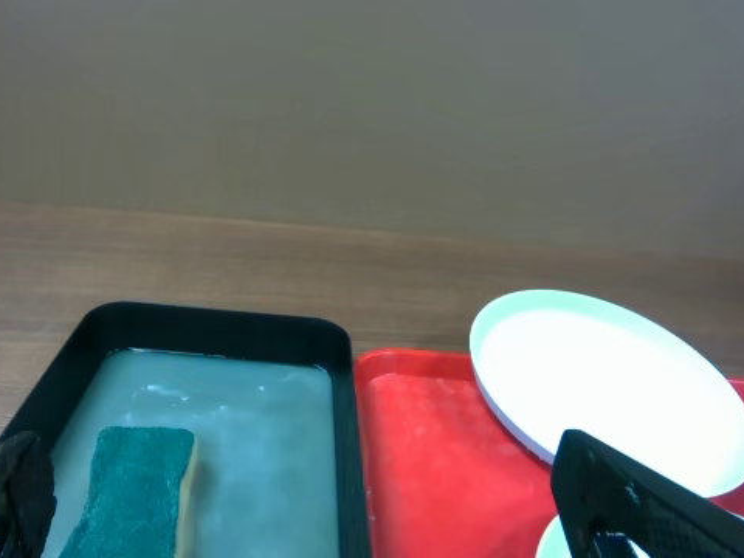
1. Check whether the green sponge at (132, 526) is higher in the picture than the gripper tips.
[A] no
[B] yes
[A]
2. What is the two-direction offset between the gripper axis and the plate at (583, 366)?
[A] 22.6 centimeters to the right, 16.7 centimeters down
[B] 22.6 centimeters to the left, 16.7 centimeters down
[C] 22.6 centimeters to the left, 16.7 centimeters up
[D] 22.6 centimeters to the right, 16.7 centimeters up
[A]
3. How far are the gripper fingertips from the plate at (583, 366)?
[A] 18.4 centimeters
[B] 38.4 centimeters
[B]
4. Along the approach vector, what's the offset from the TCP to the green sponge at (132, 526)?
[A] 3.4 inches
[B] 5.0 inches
[A]
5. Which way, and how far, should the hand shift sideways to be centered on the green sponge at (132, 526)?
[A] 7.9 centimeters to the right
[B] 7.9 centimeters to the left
[B]
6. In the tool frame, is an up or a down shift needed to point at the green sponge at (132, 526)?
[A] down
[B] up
[A]
